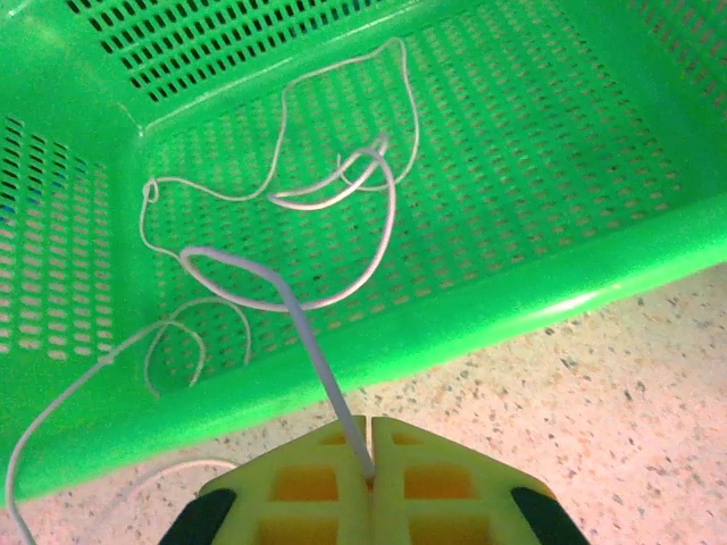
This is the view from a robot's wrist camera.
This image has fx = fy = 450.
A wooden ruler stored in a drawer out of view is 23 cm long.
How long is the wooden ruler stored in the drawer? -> The wooden ruler is 23 cm long.
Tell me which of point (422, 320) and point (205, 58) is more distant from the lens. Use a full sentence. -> For point (422, 320) versus point (205, 58), the deeper object is point (205, 58).
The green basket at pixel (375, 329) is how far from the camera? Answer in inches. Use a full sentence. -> Measured from the camera, the green basket at pixel (375, 329) is 4.6 in away.
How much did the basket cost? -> Can't tell from the photo
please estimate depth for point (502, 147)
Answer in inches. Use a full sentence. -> The distance between the lens and point (502, 147) is 8.9 in.
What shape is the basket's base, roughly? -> Roughly rectangular
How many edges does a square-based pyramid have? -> A square-based pyramid has eight edges.
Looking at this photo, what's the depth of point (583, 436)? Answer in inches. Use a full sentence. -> Measured from the camera, point (583, 436) is 7.1 in away.
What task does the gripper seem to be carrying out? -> Handling a thin cord
